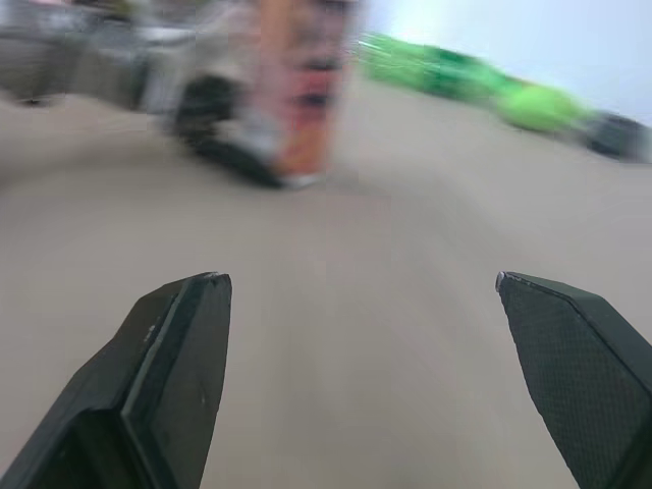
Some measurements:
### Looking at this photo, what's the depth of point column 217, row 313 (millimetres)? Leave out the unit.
87

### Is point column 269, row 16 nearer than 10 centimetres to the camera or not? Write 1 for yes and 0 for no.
0

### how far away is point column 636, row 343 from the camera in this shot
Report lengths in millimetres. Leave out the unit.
64

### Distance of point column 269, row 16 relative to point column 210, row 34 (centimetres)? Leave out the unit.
4.9

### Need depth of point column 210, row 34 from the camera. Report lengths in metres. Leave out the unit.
0.271

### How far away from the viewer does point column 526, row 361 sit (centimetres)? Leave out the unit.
9.0

